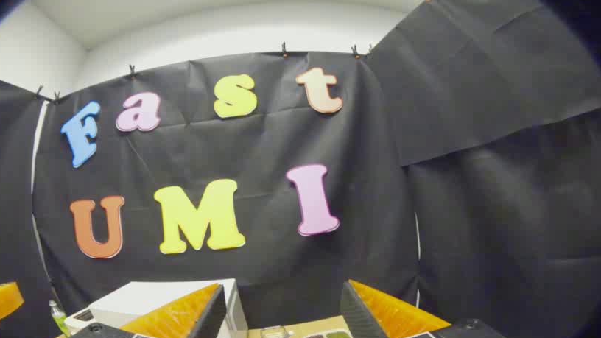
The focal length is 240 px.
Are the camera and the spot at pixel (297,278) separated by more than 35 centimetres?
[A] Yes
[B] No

A

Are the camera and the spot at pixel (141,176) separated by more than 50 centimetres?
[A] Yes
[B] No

A

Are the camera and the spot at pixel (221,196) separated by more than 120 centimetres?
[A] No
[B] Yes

A

